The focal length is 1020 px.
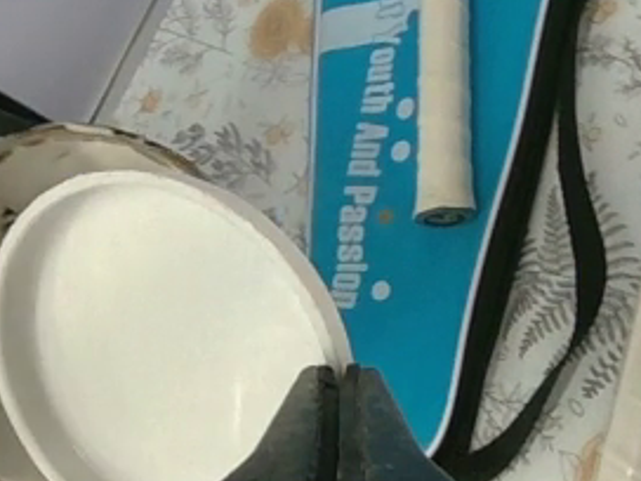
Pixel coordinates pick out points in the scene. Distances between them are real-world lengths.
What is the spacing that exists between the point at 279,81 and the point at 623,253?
0.27 metres

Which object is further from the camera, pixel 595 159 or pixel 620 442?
pixel 595 159

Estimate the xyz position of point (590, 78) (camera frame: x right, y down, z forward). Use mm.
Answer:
(131, -78, 492)

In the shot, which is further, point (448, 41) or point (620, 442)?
point (448, 41)

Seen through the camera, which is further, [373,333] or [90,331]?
[373,333]

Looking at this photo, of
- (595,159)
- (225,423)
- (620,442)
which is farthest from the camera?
(595,159)

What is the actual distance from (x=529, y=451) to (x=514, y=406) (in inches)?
0.87

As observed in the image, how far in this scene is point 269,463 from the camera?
102 mm

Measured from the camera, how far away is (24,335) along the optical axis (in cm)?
15.8

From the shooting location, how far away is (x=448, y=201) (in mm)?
486

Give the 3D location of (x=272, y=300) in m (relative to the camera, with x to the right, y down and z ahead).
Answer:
(-0.007, 0.008, 0.144)

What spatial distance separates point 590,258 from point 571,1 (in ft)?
0.44

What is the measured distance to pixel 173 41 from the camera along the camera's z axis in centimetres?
72.6

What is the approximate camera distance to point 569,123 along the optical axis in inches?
19.13

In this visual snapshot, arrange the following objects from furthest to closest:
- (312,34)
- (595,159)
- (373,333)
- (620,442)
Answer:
(312,34), (373,333), (595,159), (620,442)

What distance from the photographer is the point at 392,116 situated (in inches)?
21.77

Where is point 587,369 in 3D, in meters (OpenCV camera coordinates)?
(0.119, 0.057, 0.449)

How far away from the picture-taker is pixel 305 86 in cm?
62.2

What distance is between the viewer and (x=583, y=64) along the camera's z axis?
49.6 cm

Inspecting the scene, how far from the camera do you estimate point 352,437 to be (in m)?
0.11

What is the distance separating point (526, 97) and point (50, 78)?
1.535 ft

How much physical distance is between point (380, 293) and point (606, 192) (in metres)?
0.12
